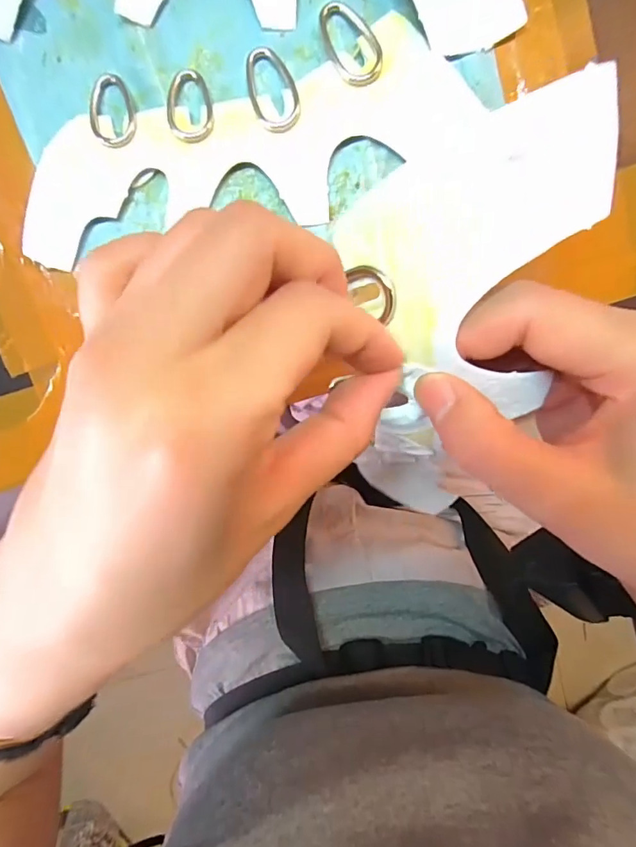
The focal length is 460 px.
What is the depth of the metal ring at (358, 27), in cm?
19.1
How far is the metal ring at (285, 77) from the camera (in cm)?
19.4
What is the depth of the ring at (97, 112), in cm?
19.7
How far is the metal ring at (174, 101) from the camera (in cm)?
19.5
